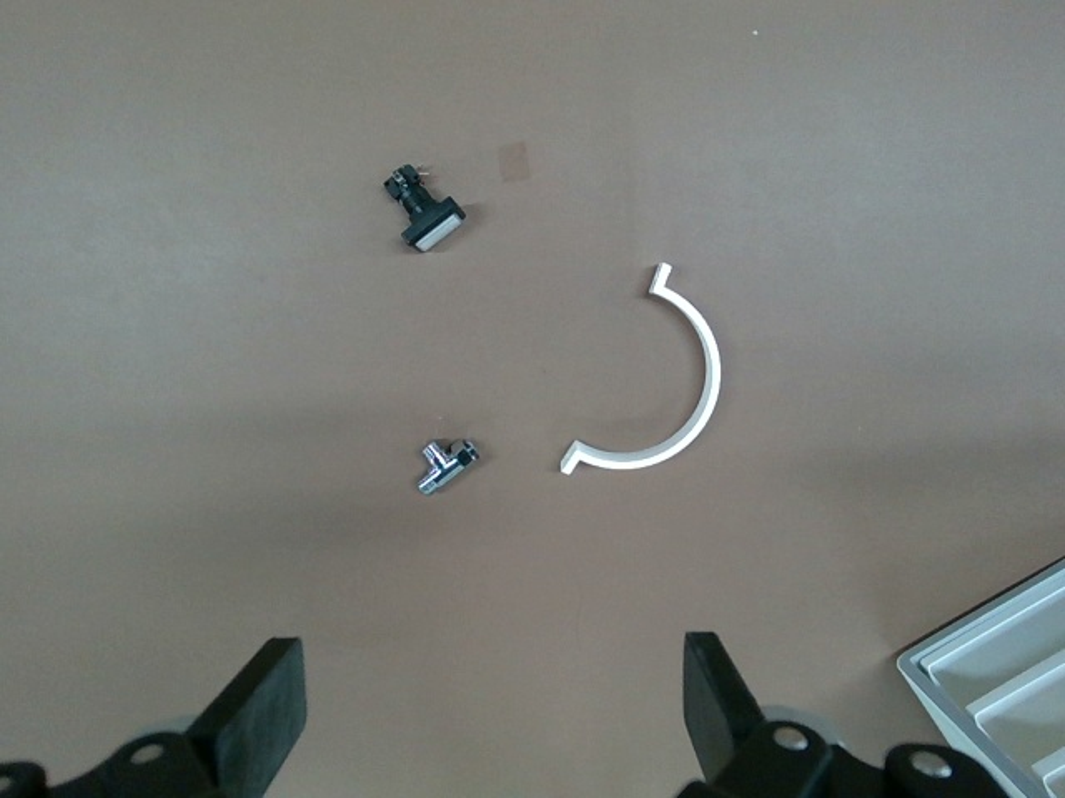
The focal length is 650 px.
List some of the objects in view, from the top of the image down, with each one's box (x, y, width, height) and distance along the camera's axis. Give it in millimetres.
1. silver metal tee fitting: [418, 441, 61, 54], 554 mm
2. gray compartment tray: [899, 560, 166, 238], 564 mm

